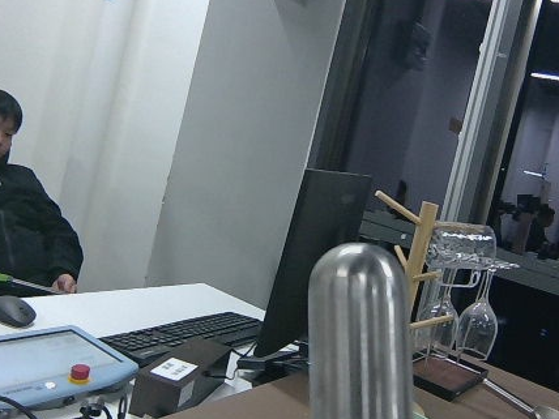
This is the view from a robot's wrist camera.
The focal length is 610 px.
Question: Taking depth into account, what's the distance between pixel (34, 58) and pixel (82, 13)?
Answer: approximately 27.4 cm

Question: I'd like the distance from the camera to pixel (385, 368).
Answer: approximately 13.2 cm

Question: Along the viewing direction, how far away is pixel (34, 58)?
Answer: approximately 243.0 cm

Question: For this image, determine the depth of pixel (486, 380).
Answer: approximately 105.2 cm

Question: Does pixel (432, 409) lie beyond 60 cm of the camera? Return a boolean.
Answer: true

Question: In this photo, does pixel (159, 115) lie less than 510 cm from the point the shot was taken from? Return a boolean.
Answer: true

